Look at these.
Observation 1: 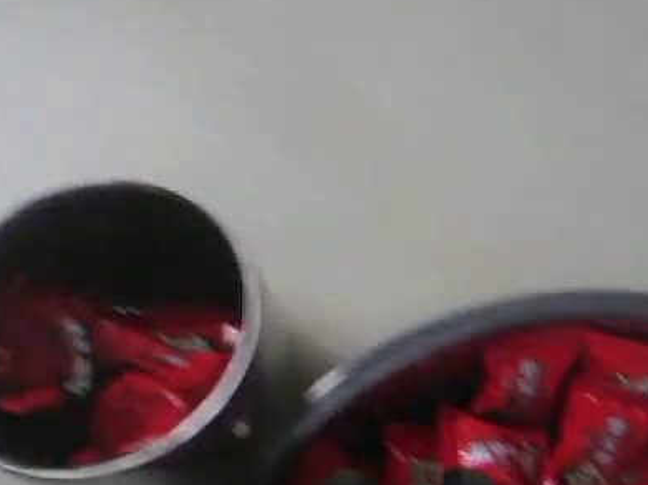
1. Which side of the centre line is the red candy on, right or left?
Right.
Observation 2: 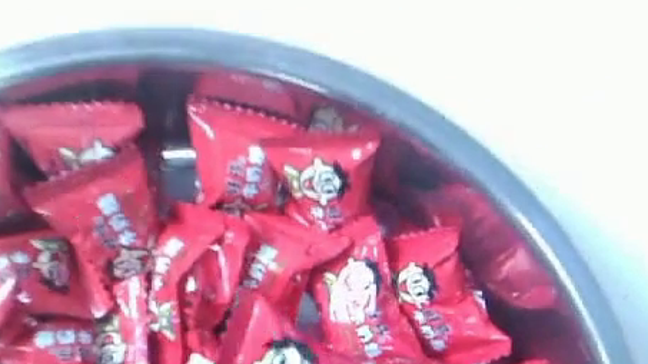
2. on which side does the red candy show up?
Left.
